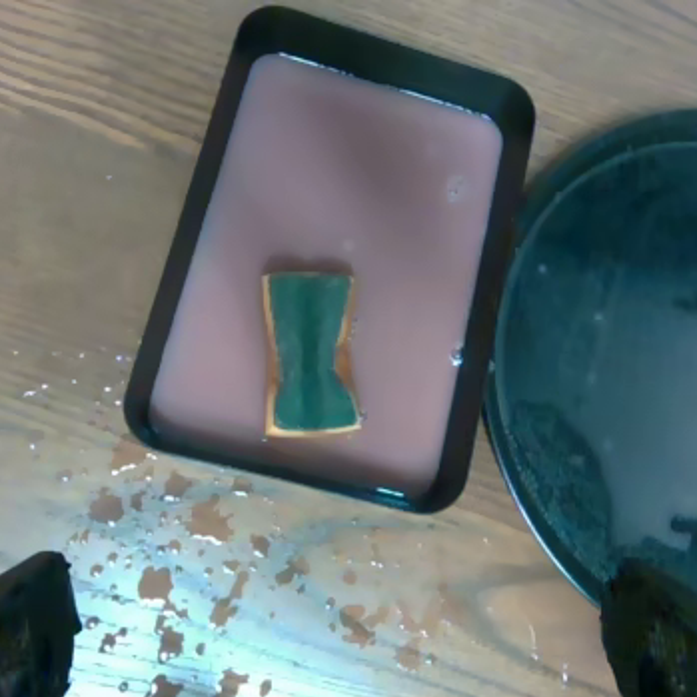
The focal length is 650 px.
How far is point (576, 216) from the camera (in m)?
0.425
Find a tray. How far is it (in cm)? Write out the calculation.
Location: (376, 190)
Edge pixels: (284, 479), (408, 49)
Apparent span = sqrt((408 - 284)^2 + (479 - 49)^2) = 448 px
Real span ≈ 27.1 cm
Depth = focal length * real span / apparent span = 650 * 27.1 / 448 = 39.3 cm
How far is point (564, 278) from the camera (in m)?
0.418
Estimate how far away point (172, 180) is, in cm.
39.5
